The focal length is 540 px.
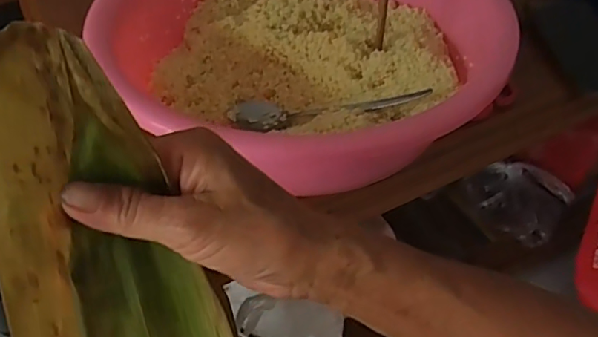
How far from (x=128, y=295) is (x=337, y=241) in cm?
9.9

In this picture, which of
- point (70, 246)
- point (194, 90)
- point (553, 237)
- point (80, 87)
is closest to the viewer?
point (80, 87)

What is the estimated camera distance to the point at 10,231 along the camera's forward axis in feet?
0.719

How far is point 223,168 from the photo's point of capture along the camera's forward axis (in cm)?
23.5

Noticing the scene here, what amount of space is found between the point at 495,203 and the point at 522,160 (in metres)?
0.090

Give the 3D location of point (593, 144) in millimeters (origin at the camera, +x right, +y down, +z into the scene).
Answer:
(462, -38, 854)

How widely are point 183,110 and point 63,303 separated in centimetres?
30.4

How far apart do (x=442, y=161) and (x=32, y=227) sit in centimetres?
39.4

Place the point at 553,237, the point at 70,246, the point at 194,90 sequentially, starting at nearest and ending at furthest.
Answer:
1. the point at 70,246
2. the point at 194,90
3. the point at 553,237

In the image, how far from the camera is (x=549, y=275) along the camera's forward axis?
0.866m

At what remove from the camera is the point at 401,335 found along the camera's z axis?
26.2 cm

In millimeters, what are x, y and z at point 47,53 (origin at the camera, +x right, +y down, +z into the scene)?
(-94, -43, 203)

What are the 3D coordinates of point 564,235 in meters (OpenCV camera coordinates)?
(0.421, 0.106, 0.863)

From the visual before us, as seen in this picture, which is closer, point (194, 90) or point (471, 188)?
point (194, 90)

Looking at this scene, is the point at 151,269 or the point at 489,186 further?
the point at 489,186

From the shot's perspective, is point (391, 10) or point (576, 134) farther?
point (576, 134)

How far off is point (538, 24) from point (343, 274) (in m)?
0.509

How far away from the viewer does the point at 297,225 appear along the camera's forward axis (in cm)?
23.0

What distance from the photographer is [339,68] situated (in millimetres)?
500

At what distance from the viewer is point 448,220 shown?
92.9 centimetres

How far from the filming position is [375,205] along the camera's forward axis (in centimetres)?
49.9

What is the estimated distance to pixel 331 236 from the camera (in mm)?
236

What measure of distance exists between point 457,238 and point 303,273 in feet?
2.373
